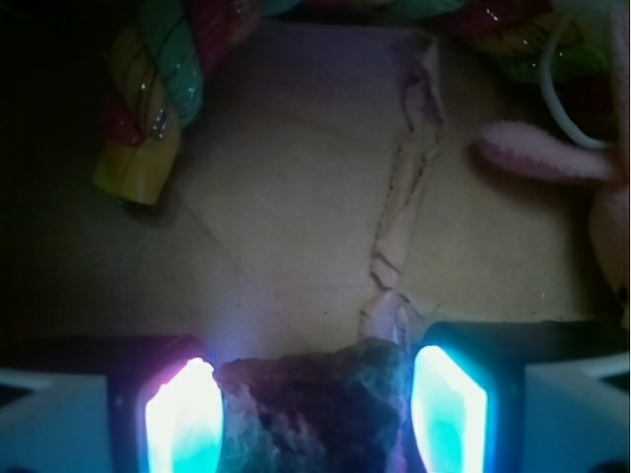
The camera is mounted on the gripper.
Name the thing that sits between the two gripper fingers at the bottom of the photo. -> A dark, rough rock-like object
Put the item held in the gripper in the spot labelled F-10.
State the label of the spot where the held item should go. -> F-10
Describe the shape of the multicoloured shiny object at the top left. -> Twisted, like a rope
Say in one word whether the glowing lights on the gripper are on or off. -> On
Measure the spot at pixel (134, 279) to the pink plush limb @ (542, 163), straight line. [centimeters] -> 9.6 cm.
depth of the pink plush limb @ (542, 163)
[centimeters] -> 6.8 cm.
